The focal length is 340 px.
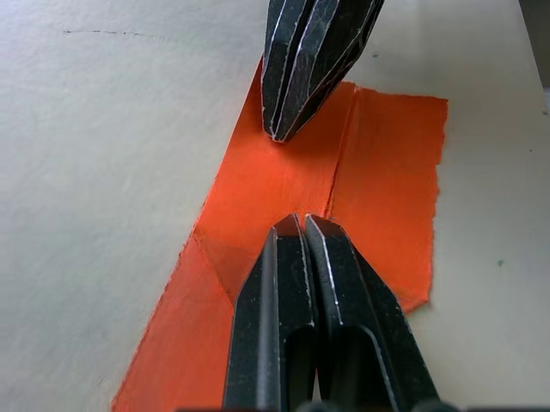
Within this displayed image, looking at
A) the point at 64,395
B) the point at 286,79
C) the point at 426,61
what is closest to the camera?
the point at 64,395

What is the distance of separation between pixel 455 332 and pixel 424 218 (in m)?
0.035

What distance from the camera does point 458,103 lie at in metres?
0.130

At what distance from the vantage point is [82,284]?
91 millimetres

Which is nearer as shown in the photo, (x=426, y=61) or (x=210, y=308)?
(x=210, y=308)

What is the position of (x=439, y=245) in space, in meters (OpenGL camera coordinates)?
(0.051, -0.013, -0.104)

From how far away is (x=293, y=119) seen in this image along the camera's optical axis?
0.105 metres

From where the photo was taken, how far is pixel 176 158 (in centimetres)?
11.2

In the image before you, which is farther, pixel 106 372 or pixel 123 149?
pixel 123 149

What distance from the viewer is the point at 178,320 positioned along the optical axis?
88mm

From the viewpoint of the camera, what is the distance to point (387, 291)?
6.5 centimetres

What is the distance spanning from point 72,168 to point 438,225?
118 millimetres

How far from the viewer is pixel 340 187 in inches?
4.41

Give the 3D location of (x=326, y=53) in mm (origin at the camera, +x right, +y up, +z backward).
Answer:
(14, 43, -97)

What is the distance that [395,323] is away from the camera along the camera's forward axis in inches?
2.38

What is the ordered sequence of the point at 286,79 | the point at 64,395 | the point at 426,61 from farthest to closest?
1. the point at 426,61
2. the point at 286,79
3. the point at 64,395

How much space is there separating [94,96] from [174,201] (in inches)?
2.11

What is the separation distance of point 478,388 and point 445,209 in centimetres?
5.2

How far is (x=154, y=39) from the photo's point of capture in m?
0.137

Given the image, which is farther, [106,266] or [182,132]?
[182,132]

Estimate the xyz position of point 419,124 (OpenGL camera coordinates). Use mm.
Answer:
(53, 29, -125)

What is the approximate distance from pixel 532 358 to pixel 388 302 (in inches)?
2.37
